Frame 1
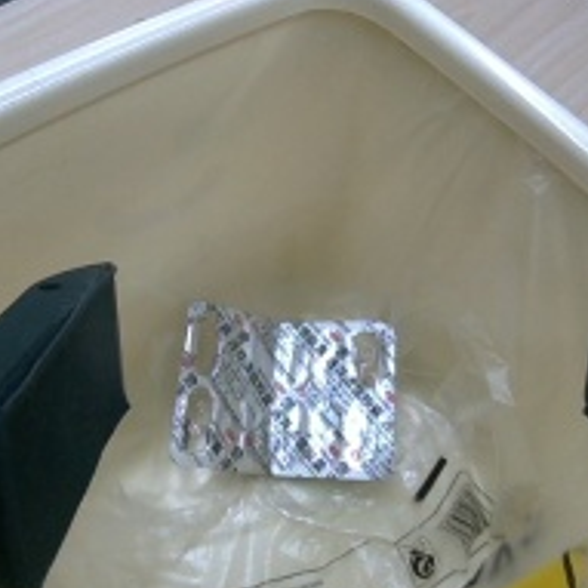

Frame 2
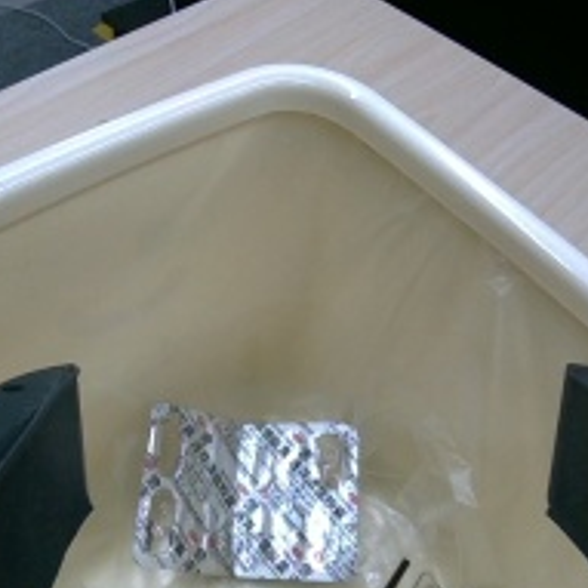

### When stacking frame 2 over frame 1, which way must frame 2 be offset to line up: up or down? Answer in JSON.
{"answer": "up"}

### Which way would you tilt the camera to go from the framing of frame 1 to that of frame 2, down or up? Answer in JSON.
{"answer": "up"}

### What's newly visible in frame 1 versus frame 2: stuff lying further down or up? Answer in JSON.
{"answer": "down"}

